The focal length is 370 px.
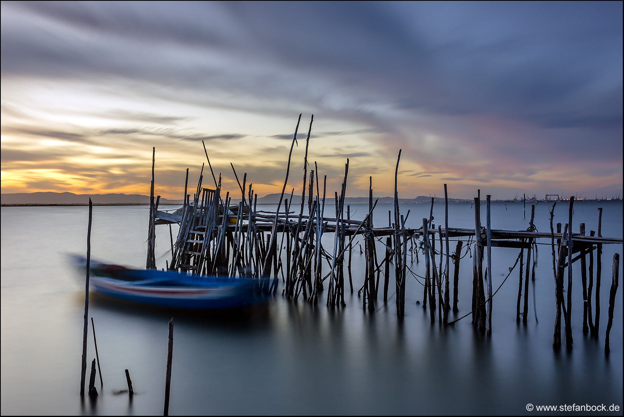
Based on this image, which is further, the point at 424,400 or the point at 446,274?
the point at 446,274

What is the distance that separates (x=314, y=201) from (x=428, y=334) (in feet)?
14.1

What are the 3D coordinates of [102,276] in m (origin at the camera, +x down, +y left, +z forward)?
(1.90, 5.81, 10.27)

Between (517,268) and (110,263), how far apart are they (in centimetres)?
1660

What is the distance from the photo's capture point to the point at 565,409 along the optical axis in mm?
5805

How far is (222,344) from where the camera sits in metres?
7.88

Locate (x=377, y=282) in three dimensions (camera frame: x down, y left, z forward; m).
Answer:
(2.10, -1.86, 10.53)

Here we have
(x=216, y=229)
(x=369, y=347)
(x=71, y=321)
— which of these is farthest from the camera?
(x=216, y=229)

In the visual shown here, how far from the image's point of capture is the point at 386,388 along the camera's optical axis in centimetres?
636

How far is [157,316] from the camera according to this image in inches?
368

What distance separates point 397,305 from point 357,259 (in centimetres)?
1011

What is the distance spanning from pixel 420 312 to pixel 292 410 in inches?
205

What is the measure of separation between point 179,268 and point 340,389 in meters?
7.21

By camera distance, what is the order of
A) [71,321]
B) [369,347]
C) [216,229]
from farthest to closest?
[216,229] > [71,321] > [369,347]

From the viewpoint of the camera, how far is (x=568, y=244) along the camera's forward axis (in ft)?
23.0

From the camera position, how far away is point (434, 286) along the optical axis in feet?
28.3

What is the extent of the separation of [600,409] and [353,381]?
3.87 m

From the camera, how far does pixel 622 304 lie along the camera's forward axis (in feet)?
36.5

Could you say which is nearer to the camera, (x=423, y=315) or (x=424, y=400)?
(x=424, y=400)

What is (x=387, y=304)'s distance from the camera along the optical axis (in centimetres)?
1066

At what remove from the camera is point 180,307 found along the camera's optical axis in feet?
29.8

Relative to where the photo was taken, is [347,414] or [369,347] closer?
[347,414]

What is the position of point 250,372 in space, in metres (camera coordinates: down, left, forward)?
(3.05, 1.15, 6.89)
